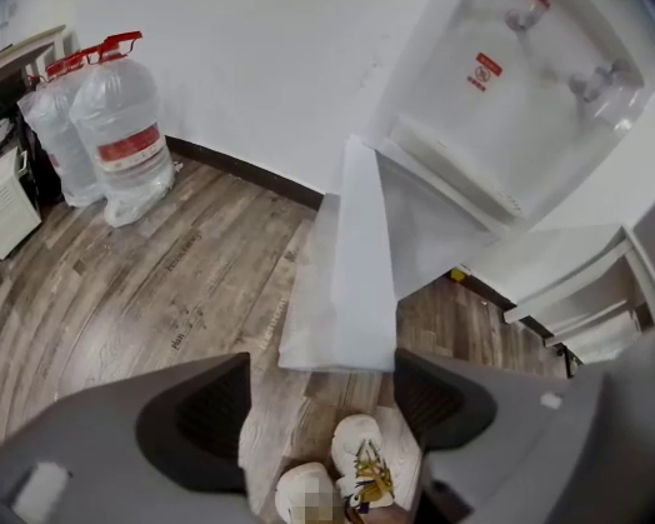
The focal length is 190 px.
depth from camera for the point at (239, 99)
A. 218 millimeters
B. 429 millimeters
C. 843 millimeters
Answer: B
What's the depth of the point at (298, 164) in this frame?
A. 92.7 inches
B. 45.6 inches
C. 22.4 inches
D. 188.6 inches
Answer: C
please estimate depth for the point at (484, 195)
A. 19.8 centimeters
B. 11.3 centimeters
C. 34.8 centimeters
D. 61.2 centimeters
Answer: A
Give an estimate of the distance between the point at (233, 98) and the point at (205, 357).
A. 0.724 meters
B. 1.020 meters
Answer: A
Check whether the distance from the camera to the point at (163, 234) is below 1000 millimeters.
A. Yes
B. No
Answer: A
